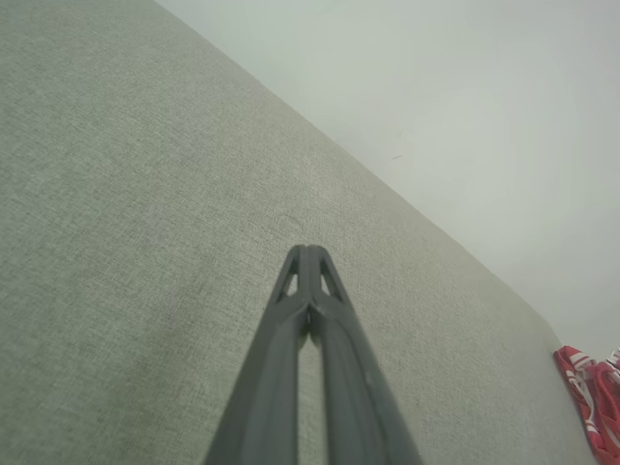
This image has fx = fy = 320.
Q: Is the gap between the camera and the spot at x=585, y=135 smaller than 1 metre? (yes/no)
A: yes
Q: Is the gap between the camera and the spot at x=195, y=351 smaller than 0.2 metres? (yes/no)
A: yes
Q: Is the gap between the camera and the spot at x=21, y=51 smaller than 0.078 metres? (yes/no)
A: no
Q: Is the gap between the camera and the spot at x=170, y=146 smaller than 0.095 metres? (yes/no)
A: no
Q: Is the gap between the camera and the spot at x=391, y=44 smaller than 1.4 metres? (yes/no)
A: yes
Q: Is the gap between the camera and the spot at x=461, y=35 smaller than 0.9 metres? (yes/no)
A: yes
